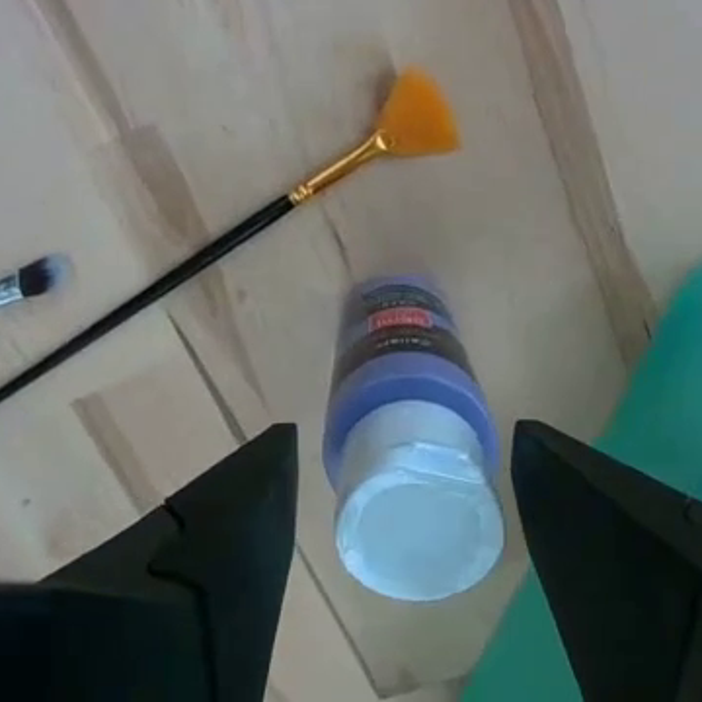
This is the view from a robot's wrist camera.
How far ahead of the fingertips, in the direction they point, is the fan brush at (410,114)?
8.2 cm
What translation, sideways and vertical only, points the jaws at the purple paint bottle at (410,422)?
0.3 cm to the left, then 0.7 cm up
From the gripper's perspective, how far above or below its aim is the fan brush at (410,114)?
5.5 cm up
